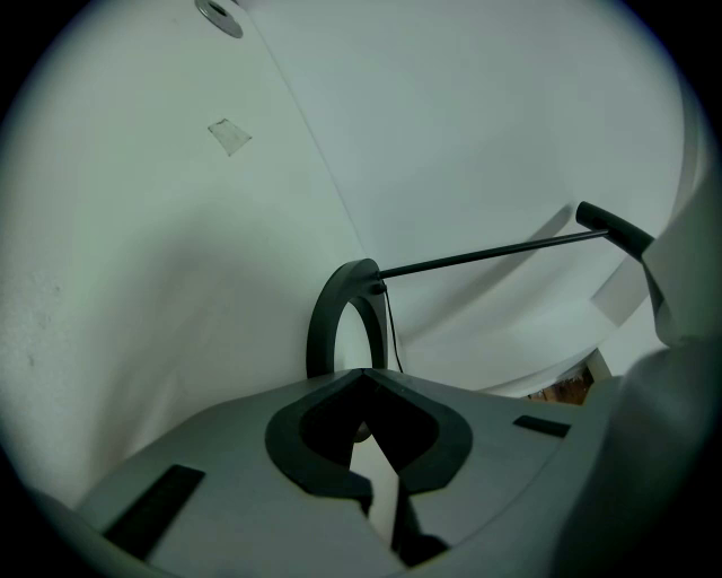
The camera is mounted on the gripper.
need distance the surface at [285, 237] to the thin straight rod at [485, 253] 20.7 cm
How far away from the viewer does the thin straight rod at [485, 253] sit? 17.0 cm
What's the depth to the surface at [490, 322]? 36.5 cm
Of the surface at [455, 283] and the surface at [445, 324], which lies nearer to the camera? the surface at [455, 283]
